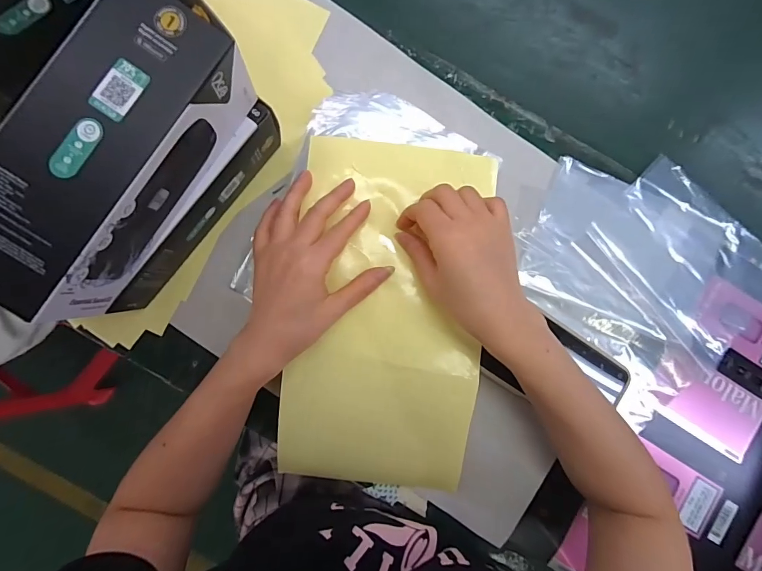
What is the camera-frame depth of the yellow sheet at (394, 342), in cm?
34.4
